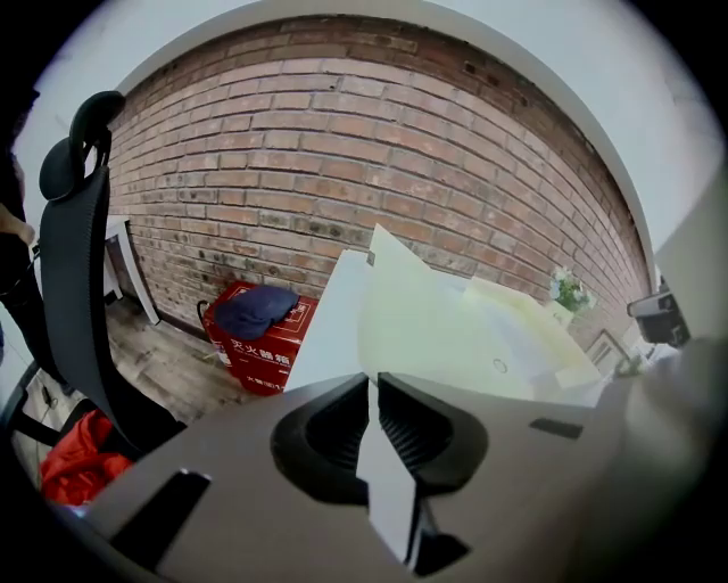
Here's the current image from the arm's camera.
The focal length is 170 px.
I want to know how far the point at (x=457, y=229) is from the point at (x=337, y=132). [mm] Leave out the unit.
440

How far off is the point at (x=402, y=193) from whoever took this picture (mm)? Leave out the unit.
433

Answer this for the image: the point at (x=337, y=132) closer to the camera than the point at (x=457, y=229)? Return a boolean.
true

